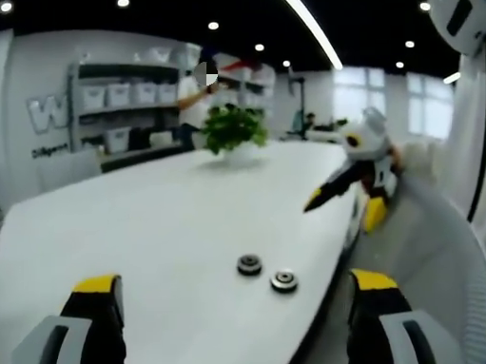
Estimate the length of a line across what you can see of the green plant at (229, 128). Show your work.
Physical size ≈ 30.1 cm
Endpoints: (203, 133), (263, 122)
Size in the image = √((263 - 203)² + (133 - 122)²) = 61 px
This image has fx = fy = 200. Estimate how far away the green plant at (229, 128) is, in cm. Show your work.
Depth = focal length · physical size / size in the image = 200 · 30.1 / 61 = 98.7 cm
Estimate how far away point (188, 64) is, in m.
2.504
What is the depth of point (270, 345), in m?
0.183
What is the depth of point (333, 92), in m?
4.461
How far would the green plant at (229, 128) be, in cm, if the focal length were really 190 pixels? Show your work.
Depth = focal length · physical size / size in the image = 190 · 30.1 / 61 = 93.8 cm
